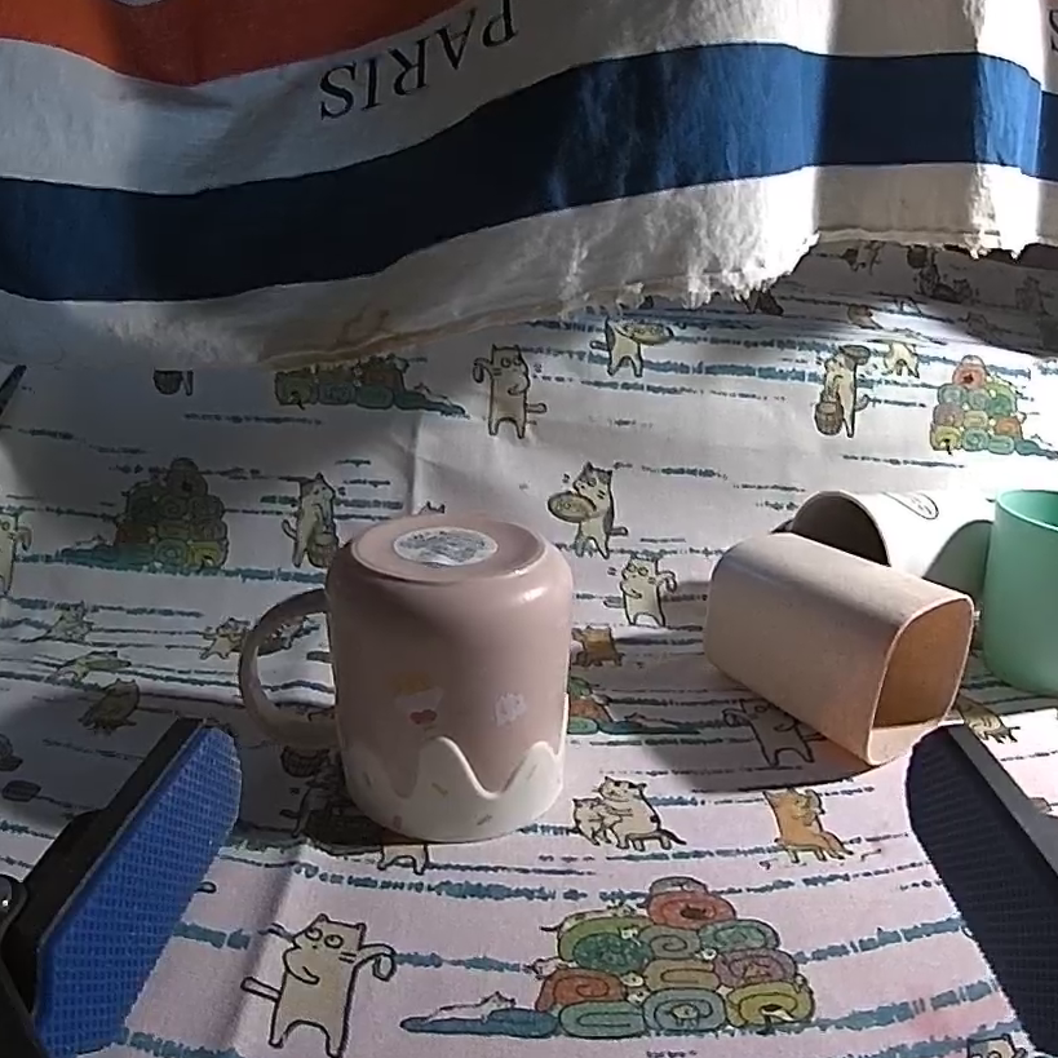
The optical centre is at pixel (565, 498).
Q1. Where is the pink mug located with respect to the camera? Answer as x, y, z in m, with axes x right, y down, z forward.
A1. (-0.035, 0.033, 0.224)

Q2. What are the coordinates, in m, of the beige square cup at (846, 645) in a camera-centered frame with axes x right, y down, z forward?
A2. (0.106, 0.057, 0.285)

